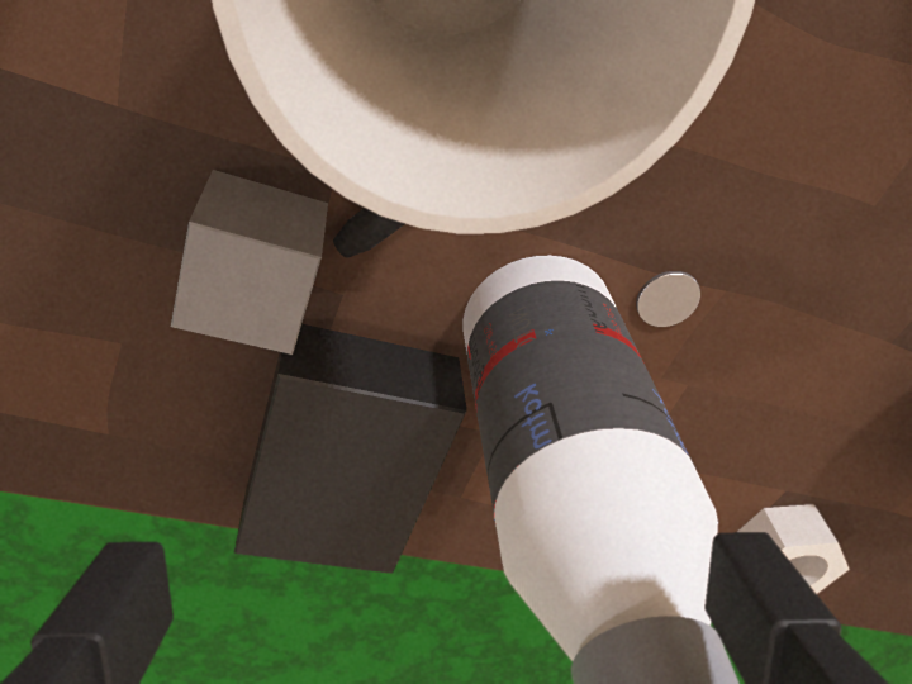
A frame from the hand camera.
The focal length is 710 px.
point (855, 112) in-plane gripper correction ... 119 mm to the right, 76 mm up.
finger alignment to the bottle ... 31 mm to the right, 3 mm up.
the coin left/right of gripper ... Right.
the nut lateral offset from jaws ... 148 mm to the right.
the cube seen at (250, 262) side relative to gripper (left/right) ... Left.
